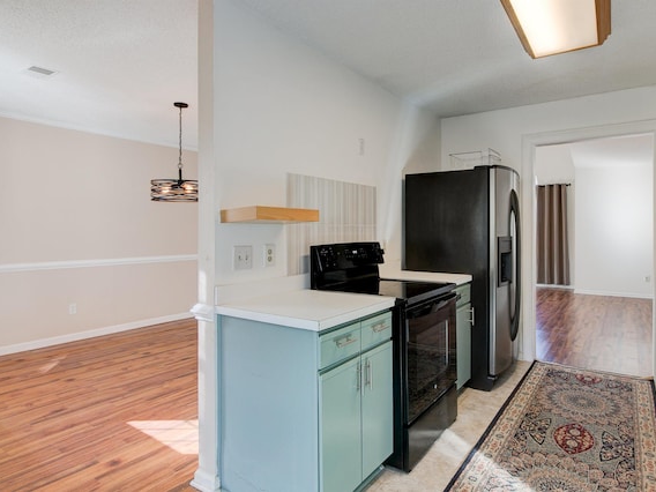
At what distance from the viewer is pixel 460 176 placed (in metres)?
3.18

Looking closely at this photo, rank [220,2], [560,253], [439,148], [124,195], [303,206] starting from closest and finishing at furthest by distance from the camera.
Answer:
[220,2], [303,206], [439,148], [124,195], [560,253]

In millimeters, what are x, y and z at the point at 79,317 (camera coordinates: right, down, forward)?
(-2853, 816, 4815)

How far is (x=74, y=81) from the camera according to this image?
3364 mm

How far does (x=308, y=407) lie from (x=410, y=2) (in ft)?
6.57

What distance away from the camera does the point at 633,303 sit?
6630 mm

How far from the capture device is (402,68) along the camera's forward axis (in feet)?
9.53

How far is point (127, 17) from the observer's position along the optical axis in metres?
2.34

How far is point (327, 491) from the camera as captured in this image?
163cm

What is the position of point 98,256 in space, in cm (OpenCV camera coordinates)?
(-272, 13, 497)

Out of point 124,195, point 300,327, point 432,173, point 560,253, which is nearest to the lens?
point 300,327

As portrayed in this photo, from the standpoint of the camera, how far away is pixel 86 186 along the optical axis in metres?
4.84

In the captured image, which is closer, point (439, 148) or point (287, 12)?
point (287, 12)

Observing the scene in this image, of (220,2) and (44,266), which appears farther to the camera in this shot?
(44,266)

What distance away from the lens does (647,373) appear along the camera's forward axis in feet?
11.0

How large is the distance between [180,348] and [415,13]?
384cm

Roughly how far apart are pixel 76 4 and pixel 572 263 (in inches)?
343

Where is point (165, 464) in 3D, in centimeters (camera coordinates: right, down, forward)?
(-86, 117, 222)

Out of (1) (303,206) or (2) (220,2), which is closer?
(2) (220,2)

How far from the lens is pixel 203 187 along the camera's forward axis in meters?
1.99

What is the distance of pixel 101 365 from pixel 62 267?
1.43 metres

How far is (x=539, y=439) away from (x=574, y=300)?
5446mm

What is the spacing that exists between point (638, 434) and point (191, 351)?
3.82 metres
